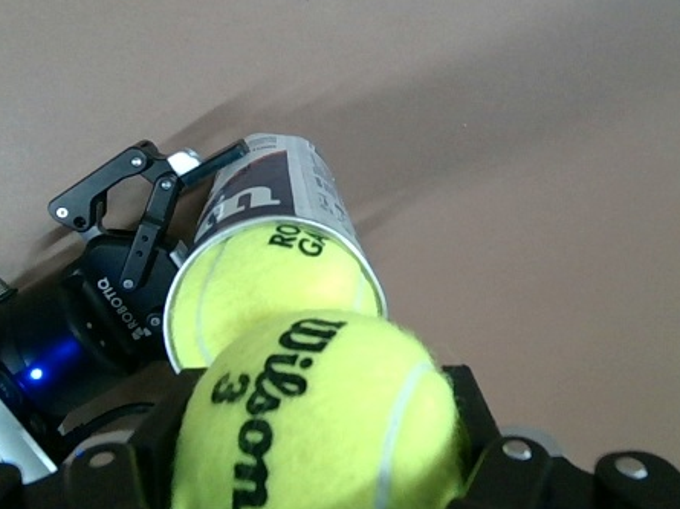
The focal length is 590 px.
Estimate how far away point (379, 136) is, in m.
0.403
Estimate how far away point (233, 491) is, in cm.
11.0
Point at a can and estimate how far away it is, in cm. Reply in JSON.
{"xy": [280, 185], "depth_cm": 25.3}
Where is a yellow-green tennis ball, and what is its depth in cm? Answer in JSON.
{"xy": [321, 430], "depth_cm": 11.4}
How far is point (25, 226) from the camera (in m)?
0.378
